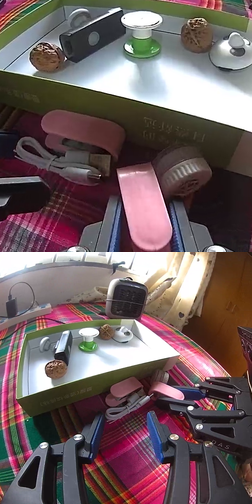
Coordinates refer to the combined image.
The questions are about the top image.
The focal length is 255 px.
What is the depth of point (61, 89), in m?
0.14
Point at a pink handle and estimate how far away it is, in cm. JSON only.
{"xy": [144, 214], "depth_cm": 10.3}
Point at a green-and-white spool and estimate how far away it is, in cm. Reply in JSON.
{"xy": [142, 34], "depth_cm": 19.6}
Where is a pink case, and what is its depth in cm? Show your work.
Location: (87, 131)
Edges: (42, 128), (124, 140)
Size in pixels = √((124 − 42)² + (140 − 128)²) = 83 px
Physical size ≈ 4.7 cm
Distance = focal length × physical size ÷ size in pixels = 255 × 4.7 ÷ 83 = 14.4 cm
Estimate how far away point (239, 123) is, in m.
0.16
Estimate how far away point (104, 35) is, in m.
0.21
